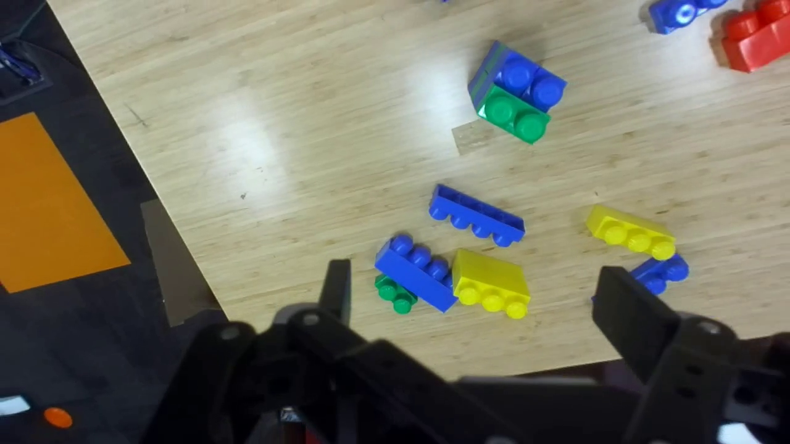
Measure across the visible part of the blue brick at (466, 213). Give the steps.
Physical span ≈ 13.1 cm
Edge pixels: (432, 199), (522, 237)
Span in the image = √((522 − 432)² + (237 − 199)²) = 98 px
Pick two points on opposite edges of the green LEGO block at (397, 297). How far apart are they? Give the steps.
Physical span ≈ 6.5 cm
Edge pixels: (374, 281), (411, 307)
Span in the image = √((411 − 374)² + (307 − 281)²) = 45 px
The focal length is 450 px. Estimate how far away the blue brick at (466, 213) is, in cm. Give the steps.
Distance from the camera = focal length × physical span / span in the image = 450 × 13.1 / 98 = 60.2 cm
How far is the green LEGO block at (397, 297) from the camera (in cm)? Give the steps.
Distance from the camera = focal length × physical span / span in the image = 450 × 6.5 / 45 = 65.0 cm
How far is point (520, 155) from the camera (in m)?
0.583
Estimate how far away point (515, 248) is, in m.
0.644
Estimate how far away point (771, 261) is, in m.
0.620
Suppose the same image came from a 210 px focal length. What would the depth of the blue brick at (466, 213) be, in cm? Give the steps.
Distance from the camera = focal length × physical span / span in the image = 210 × 13.1 / 98 = 28.1 cm
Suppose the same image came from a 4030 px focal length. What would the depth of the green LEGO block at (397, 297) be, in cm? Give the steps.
Distance from the camera = focal length × physical span / span in the image = 4030 × 6.5 / 45 = 582.1 cm
